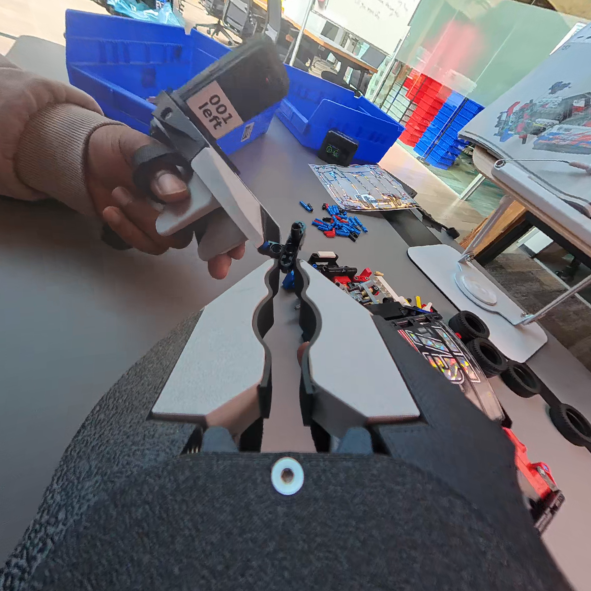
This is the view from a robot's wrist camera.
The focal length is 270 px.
I'd like the distance from the camera to the stand @ (x=505, y=177).
Approx. 36.5 cm
Estimate the real-world distance between the sticker sheet @ (x=361, y=188) and the point at (x=482, y=143).
Approx. 20.0 cm
From the camera, how far is the sticker sheet @ (x=361, y=188)?
Approx. 53.7 cm
Any idea how far the point at (x=11, y=90) is from the stand @ (x=505, y=177)?
Approx. 51.6 cm
Please compute the straight-line distance between the point at (x=415, y=247) and the point at (x=369, y=445).
Approx. 47.9 cm
